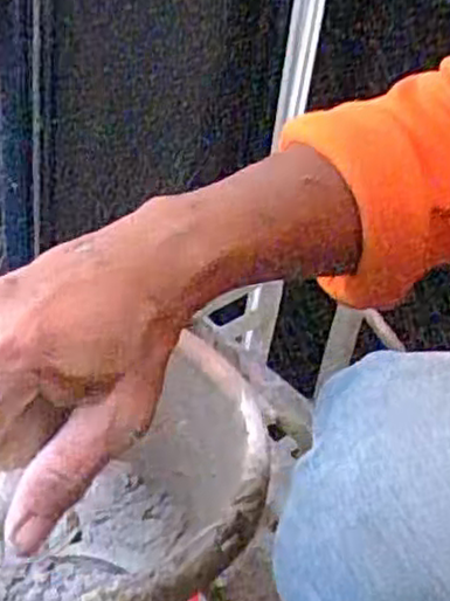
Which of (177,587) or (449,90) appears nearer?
(449,90)

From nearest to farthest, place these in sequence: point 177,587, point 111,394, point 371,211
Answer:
point 111,394
point 371,211
point 177,587

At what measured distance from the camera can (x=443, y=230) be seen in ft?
1.33

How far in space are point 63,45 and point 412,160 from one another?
1.53 meters

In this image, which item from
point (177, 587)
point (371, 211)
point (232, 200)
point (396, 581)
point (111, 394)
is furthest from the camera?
point (177, 587)

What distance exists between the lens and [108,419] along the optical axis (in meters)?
0.32

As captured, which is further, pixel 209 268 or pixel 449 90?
pixel 449 90

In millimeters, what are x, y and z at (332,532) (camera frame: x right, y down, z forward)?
(31, 67, 245)

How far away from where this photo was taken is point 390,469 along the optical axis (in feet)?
0.77

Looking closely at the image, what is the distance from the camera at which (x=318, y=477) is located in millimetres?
257

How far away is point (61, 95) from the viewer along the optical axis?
185.8 cm

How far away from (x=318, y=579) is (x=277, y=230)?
15.7cm

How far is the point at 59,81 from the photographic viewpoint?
1825mm

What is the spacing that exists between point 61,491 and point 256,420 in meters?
0.28

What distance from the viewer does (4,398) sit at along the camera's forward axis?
0.30 m

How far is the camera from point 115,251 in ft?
1.11

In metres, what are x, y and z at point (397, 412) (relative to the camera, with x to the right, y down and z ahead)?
(0.049, 0.032, 0.245)

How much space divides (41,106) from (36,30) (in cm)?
18.6

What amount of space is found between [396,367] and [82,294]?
123 millimetres

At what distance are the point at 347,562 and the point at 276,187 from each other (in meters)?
0.18

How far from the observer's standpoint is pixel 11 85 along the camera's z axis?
5.718ft

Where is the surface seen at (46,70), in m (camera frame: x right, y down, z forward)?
(-0.391, -0.502, 1.782)

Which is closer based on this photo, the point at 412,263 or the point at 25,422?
the point at 25,422
